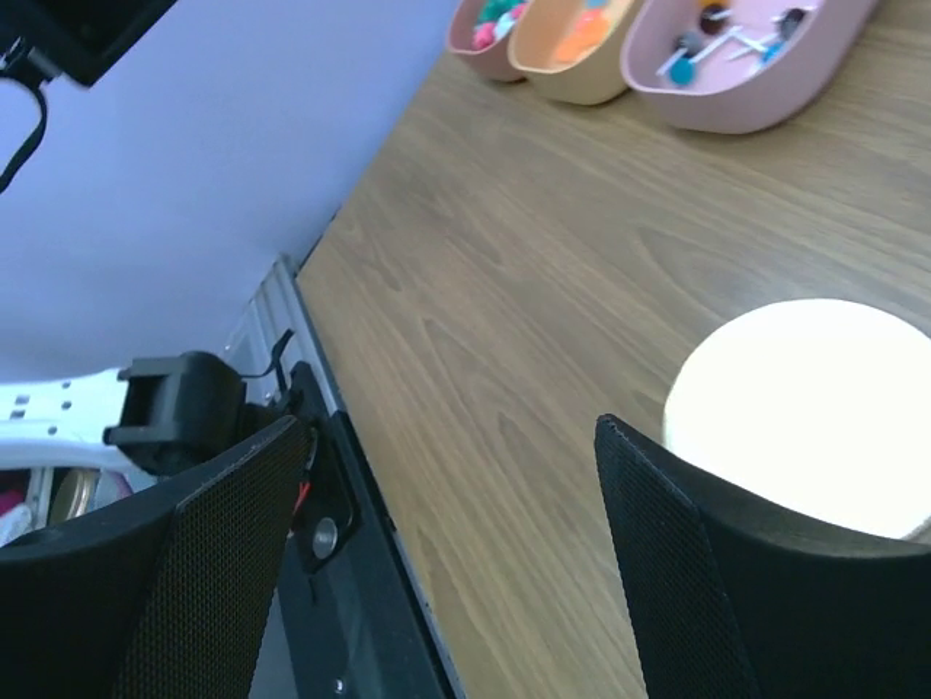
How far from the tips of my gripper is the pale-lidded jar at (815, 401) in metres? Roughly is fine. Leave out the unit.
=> 0.11
